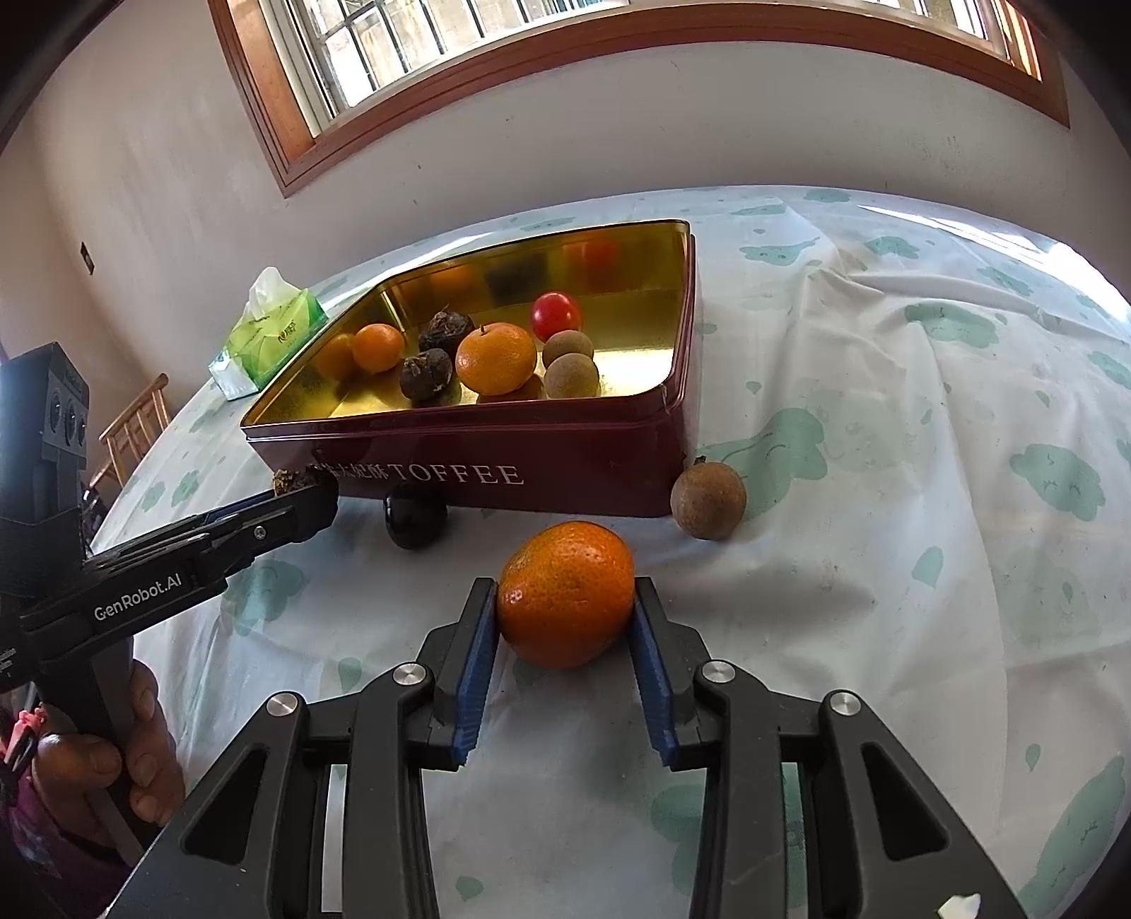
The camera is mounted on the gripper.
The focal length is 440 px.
Input: Measured from the tangerine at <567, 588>, is the red cherry tomato at <555, 311> up or down in the camera frame?
Output: up
Input: Judging by depth from the camera, is the dark round fruit at <425, 375> closer or farther than the tangerine?
Output: farther
Input: Based on the image, is the tangerine less than 0.014 m across? (Y/N)
Output: N
Input: Relative to the dark round fruit at <425, 375>, is the tangerine up or down in the image?
Output: down
Input: depth check: moving the red cherry tomato at <555, 311> to the tangerine, does it go closer to the camera or farther from it?
Output: closer
